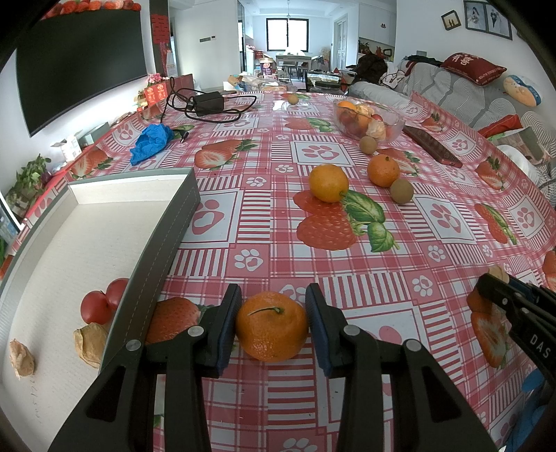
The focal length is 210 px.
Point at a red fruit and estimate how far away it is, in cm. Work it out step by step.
Position in the image: (330, 233)
Endpoints: (296, 232), (353, 232)
Span in the image = 353 − 296 = 57 px
Actual span ≈ 4.6 cm
Distance = focal length × actual span / span in the image = 210 × 4.6 / 57 = 16.9 cm
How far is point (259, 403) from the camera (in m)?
0.08
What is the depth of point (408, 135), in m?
0.34
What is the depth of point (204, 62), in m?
3.17
